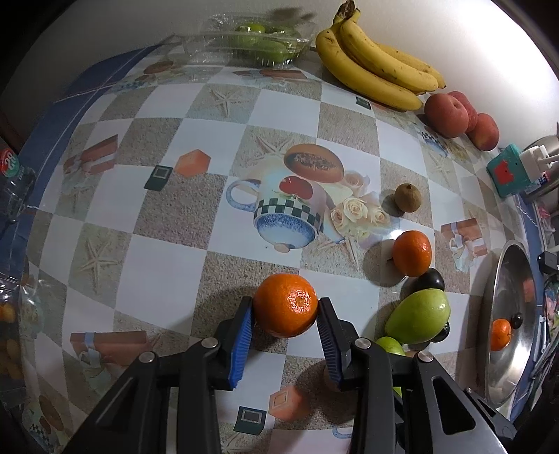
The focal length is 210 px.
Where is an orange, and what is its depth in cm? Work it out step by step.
Location: (284, 301)
Opposite edges: (253, 305), (317, 305)
Size in the image = 317 − 253 = 64 px
Real size ≈ 3.4 cm
Depth = focal length × real size / size in the image = 210 × 3.4 / 64 = 11.2 cm
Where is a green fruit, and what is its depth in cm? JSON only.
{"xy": [420, 317], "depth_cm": 11.9}
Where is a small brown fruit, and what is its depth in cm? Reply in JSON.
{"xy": [406, 196], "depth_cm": 15.9}
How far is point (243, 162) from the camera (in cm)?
16.6
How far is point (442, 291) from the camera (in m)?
0.125
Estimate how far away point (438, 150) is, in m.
0.213
